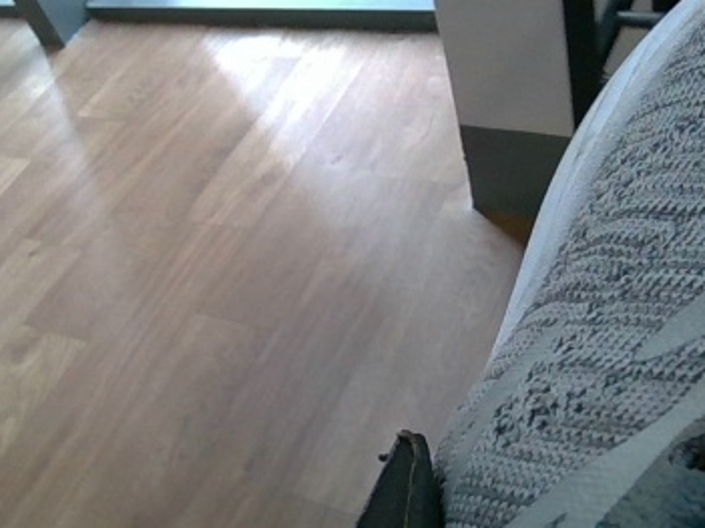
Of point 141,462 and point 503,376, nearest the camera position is point 503,376.
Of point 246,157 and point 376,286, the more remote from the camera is point 246,157.
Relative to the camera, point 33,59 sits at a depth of 152.3 cm.
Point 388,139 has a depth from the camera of 105.1 cm.
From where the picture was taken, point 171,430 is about 81.4 cm away.
